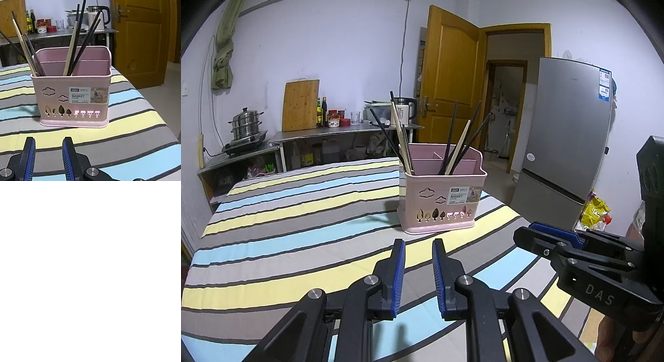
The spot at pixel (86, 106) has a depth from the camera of 0.29m.
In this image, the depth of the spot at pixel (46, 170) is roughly 0.21m.
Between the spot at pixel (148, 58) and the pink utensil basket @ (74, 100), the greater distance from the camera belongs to the spot at pixel (148, 58).
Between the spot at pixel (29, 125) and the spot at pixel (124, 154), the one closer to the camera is the spot at pixel (124, 154).
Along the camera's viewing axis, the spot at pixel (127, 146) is 0.27m out.
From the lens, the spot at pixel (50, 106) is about 0.29m away.
